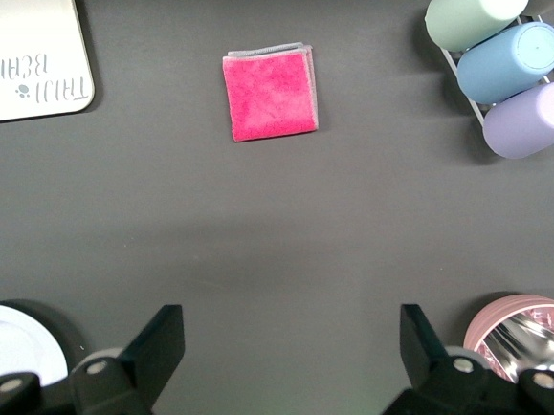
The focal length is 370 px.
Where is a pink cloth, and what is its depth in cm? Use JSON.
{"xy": [273, 95], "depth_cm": 51.2}
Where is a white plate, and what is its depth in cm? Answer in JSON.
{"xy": [24, 343], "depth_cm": 58.3}
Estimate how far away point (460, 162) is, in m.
0.542
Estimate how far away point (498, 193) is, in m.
0.551
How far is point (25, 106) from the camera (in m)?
0.530
